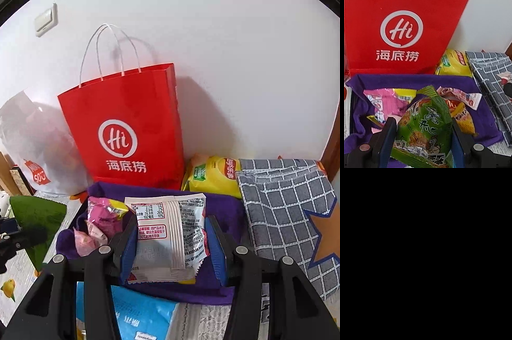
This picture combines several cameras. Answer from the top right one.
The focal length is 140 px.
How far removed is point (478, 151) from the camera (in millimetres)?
70

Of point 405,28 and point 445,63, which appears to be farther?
point 445,63

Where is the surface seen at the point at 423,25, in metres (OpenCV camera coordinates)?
(-0.008, -0.115, 0.255)

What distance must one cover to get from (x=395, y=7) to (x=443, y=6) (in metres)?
0.089

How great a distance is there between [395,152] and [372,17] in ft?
0.713

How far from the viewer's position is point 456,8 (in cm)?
23.8

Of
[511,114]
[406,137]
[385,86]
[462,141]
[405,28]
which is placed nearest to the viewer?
[462,141]

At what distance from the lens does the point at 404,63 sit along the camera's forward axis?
318mm

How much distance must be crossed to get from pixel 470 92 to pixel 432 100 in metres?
0.310

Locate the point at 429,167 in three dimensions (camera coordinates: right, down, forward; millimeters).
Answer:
(2, 65, 96)

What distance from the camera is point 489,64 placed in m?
0.470

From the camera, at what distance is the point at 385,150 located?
0.077m

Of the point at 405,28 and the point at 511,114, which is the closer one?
the point at 405,28

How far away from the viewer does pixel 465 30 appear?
0.446 metres

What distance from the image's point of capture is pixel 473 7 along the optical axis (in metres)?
0.380

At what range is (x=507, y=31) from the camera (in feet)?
1.697

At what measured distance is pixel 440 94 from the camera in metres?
0.361

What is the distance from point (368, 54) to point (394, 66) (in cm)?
7.1

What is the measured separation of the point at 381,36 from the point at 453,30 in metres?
0.152

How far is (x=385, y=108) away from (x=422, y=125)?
5.93 inches

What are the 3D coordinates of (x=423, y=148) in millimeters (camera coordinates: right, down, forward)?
(-3, 48, 96)

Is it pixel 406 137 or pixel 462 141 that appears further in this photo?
pixel 406 137

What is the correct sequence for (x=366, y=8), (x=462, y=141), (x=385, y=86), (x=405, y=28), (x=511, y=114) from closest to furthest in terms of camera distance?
(x=462, y=141) < (x=366, y=8) < (x=405, y=28) < (x=385, y=86) < (x=511, y=114)
